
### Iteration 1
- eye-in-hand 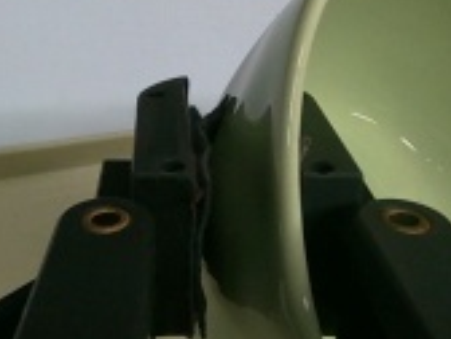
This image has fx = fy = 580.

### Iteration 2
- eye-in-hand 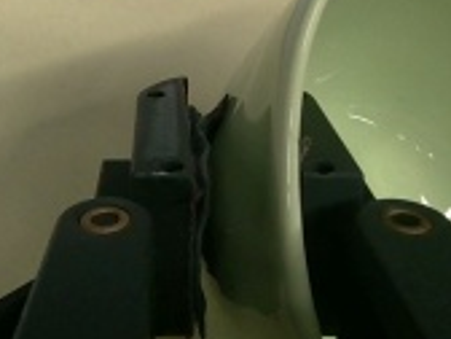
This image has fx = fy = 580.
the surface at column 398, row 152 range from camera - 19.4 cm
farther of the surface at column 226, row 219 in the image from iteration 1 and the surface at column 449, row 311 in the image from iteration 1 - The surface at column 226, row 219 in the image from iteration 1
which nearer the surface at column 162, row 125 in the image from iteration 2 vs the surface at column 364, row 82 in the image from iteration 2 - The surface at column 162, row 125 in the image from iteration 2
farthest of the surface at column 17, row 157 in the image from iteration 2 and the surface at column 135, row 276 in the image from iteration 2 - The surface at column 17, row 157 in the image from iteration 2
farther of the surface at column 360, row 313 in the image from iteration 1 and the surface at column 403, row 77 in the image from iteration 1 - The surface at column 403, row 77 in the image from iteration 1
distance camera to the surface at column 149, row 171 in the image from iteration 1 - 8.1 cm
